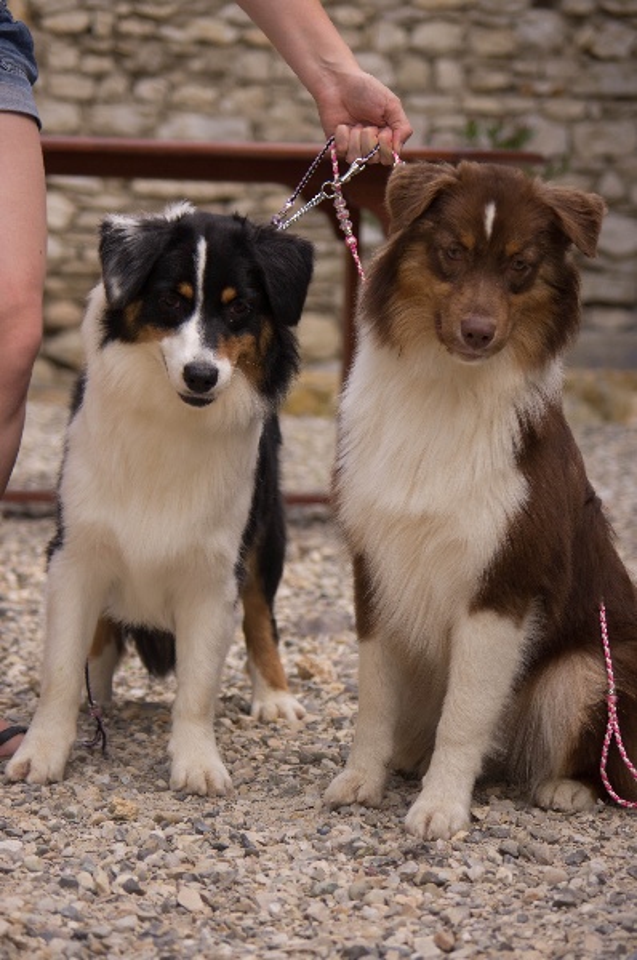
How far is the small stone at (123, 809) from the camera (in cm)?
307.4
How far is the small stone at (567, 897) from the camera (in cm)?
263.7
